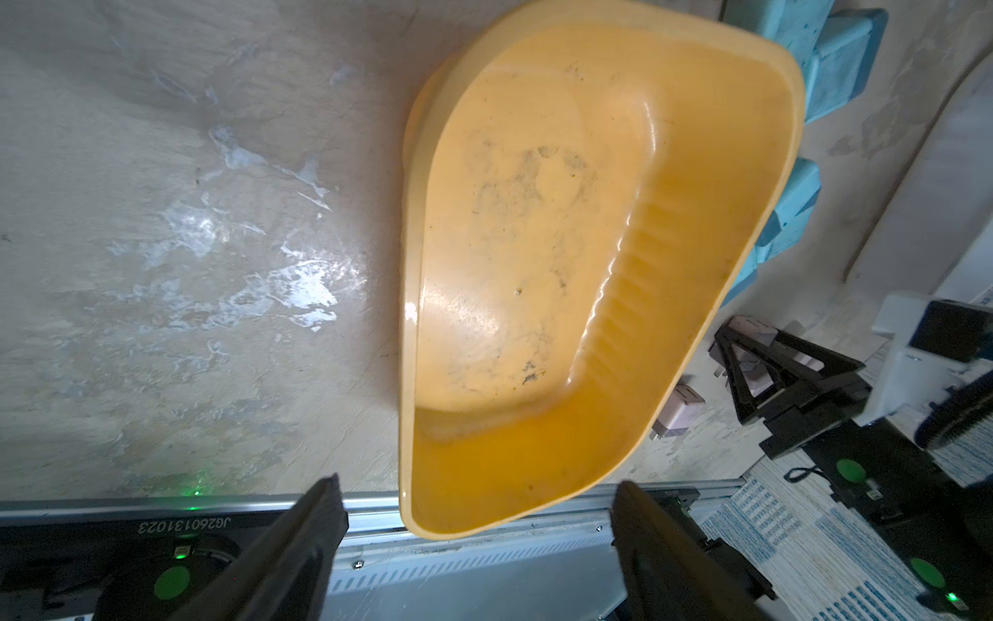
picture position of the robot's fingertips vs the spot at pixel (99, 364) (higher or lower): lower
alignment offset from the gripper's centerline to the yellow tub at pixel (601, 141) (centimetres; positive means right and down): 5.9, -7.7
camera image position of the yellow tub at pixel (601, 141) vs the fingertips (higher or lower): higher
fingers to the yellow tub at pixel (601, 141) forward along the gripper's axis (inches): 5.1
